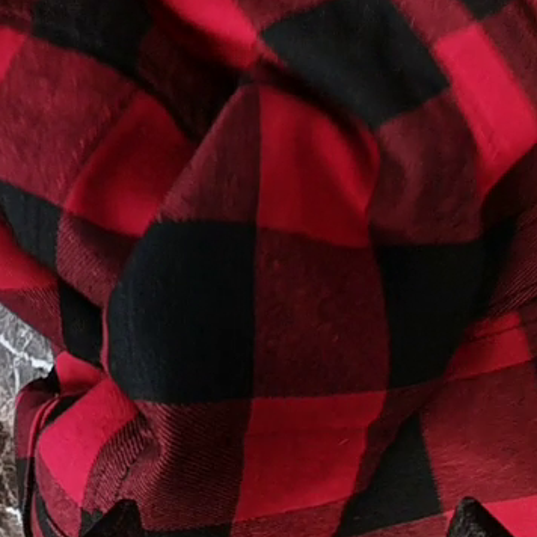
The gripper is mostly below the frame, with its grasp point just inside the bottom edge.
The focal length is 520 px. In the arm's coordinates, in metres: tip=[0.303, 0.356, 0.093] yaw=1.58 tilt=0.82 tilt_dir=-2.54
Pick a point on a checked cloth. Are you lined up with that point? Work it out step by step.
Checked cloth: at (323, 279)
Where the gripper would land if lowered vertically: (412, 466)
Offset right in the picture ≈ -0.004 m
Offset up in the picture ≈ 0.054 m
Picture right, in the arm's axes = (cos(yaw), sin(yaw)) = (cos(1.58), sin(1.58)) = (-0.009, 1.000)
Picture up, in the arm's axes = (-sin(yaw), cos(yaw)) = (-1.000, -0.009)
Move = offset right × picture right + offset up × picture up = -0.004 × (-0.009, 1.000) + 0.054 × (-1.000, -0.009) = (-0.054, -0.004) m
New position = tip + move = (0.303, 0.356) + (-0.054, -0.004) = (0.249, 0.352) m
Distance to move = √((-0.054)² + (-0.004)²) = 0.054 m
Lined up (within 0.02 m)? 0.054 ≥ 0.02, so no
